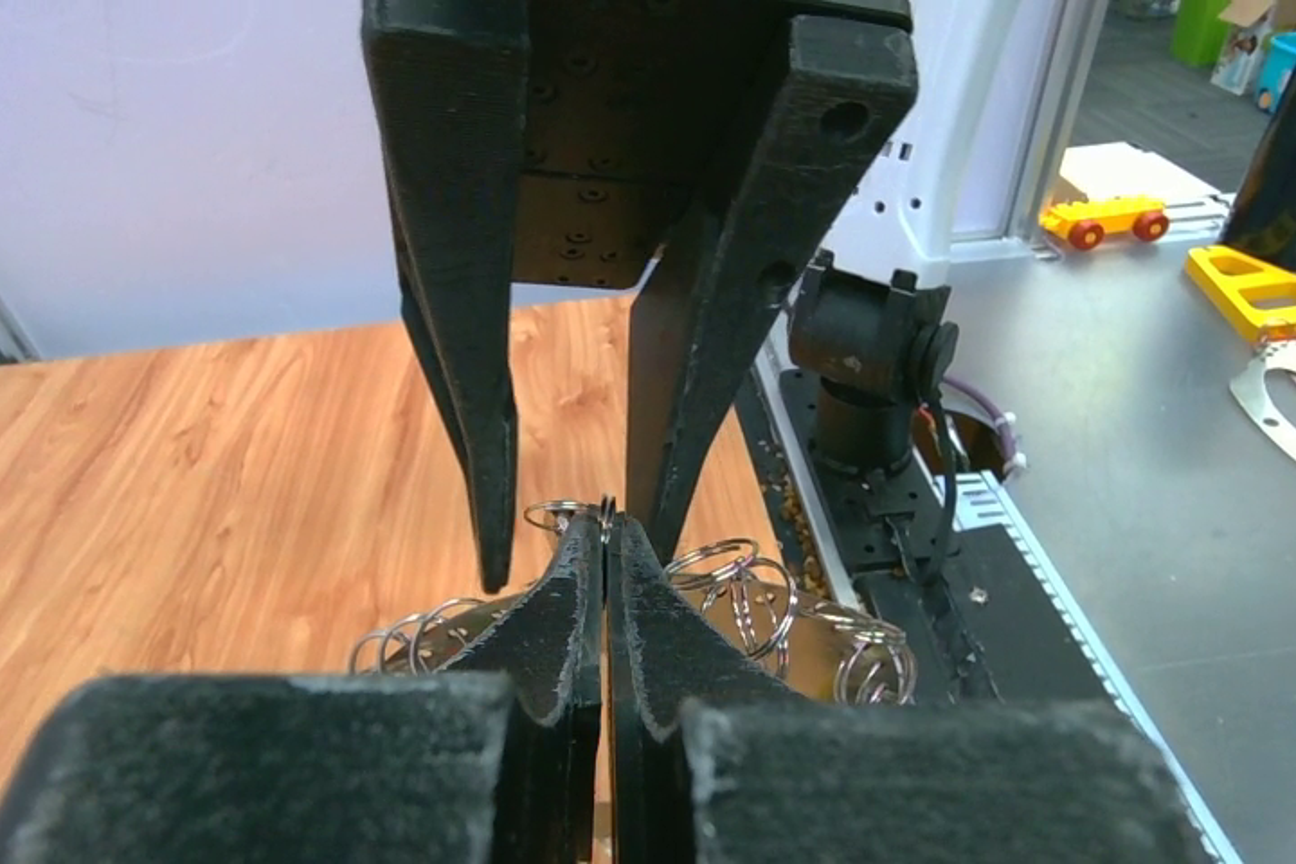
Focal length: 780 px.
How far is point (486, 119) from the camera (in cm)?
11.1
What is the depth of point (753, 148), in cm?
12.3
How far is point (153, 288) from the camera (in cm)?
76.1
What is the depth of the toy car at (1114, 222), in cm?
68.3
